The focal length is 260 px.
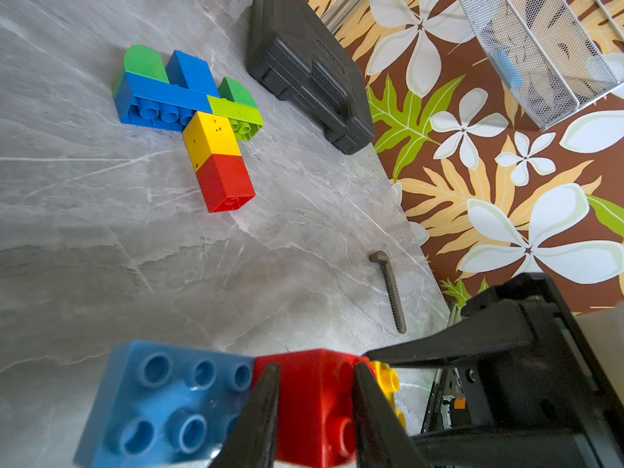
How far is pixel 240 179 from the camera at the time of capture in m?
0.23

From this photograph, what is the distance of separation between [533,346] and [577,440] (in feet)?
0.11

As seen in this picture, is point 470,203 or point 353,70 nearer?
point 353,70

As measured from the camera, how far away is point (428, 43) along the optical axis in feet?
1.86

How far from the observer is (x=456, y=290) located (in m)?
0.65

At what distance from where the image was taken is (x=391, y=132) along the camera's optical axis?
65.7 cm

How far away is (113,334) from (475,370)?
220 millimetres

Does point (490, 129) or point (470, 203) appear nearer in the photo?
point (490, 129)

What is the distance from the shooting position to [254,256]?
0.26 meters

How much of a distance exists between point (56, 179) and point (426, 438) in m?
0.25

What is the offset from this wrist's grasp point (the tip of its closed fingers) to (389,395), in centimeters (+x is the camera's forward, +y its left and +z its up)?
(2.8, -3.6, -2.1)

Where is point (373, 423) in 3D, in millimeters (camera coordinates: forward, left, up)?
(68, -16, -46)

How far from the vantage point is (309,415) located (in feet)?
0.28

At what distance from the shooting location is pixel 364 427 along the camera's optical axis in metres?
0.07

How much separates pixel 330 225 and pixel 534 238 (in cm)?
46.3

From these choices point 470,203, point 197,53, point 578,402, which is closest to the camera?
point 578,402

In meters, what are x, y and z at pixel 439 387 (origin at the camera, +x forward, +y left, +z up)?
(0.426, -0.207, -0.233)

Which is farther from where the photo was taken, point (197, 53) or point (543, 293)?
point (197, 53)

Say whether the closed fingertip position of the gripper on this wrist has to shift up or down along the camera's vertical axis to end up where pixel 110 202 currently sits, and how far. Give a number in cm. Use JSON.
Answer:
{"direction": "up", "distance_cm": 7.0}

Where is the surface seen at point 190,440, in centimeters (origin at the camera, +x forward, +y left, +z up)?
(8.3, 3.8, -6.1)

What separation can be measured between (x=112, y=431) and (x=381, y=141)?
701mm

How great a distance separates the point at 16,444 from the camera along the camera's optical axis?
122 mm

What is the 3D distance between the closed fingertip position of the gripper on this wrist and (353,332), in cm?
24.5

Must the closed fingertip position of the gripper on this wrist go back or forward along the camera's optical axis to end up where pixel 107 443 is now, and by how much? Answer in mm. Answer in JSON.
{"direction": "back", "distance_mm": 24}

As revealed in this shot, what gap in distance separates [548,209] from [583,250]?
9.2cm

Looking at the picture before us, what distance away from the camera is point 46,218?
0.511 ft

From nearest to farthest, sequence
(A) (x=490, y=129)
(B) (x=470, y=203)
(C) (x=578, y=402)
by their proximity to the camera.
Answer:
1. (C) (x=578, y=402)
2. (A) (x=490, y=129)
3. (B) (x=470, y=203)
